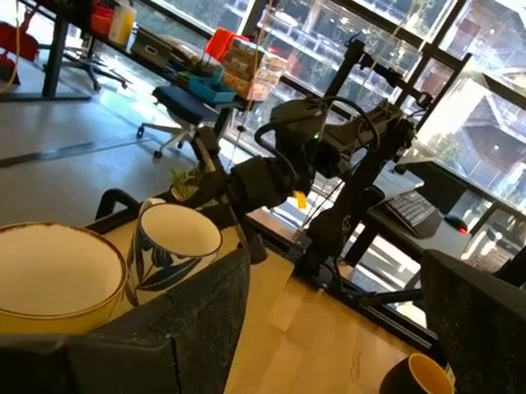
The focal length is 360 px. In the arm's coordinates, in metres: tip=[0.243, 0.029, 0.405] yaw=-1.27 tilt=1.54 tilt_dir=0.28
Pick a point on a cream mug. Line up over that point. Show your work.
Cream mug: pixel (36, 275)
Where the gripper would land: below the picture
Offset right in the picture ≈ -0.126 m
Offset up in the picture ≈ 0.100 m
Picture right, in the arm's axes = (cos(yaw), sin(yaw)) = (cos(-1.27), sin(-1.27)) = (0.296, -0.955)
Picture up, in the arm's axes = (-sin(yaw), cos(yaw)) = (0.955, 0.296)
Move = offset right × picture right + offset up × picture up = -0.126 × (0.296, -0.955) + 0.100 × (0.955, 0.296) = (0.058, 0.150) m
Goal = tip + move = (0.243, 0.029) + (0.058, 0.150) = (0.301, 0.179) m
Distance to move = √(0.058² + 0.150²) = 0.161 m
Lined up to begin with (within 0.02 m)? 0.161 ≥ 0.02, so no
